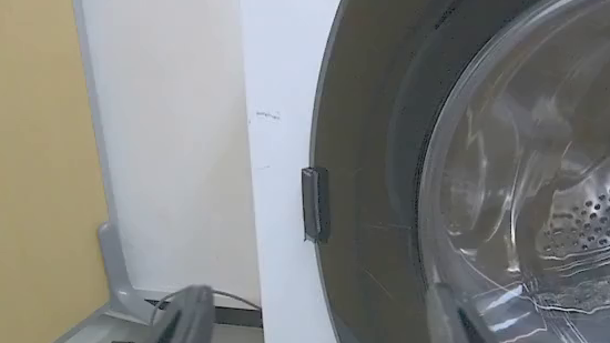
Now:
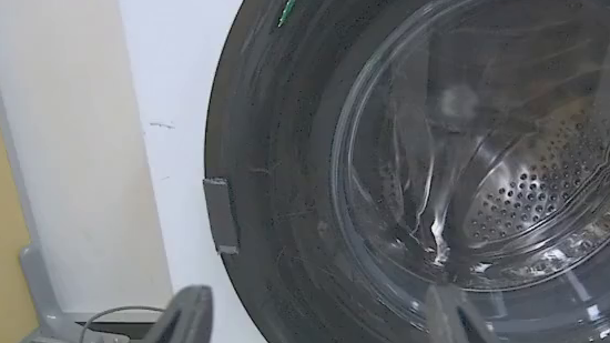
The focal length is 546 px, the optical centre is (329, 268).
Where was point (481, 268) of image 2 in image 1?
[556, 280]
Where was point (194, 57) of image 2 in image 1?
[296, 49]
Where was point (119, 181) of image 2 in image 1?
[195, 166]
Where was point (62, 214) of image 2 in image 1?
[139, 195]
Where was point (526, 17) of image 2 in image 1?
out of view
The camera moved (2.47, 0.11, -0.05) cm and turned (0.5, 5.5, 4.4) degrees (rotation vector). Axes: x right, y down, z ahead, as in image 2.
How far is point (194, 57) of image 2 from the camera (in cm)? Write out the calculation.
Same point in image 1: (296, 49)
Lens distortion: small
With the camera's turn undone = (296, 49) rotated by (-0.5, -5.5, -4.4) degrees = (226, 57)
Disparity in x = 226 - 194 = 32 px
Pixels from centre = 226 - 329 = -103 px
Depth = (focal length * move right - pixels from centre * move ahead) / disparity = (546 * 2.47 - (-103) * (-0.05)) / 32 = (1348.62 - 5.15) / 32 = 1343.47 / 32 = 42.0 cm
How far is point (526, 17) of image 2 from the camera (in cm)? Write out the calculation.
Same point in image 1: out of view, so can't triangulate
Estimated depth ≈ 39.5 cm
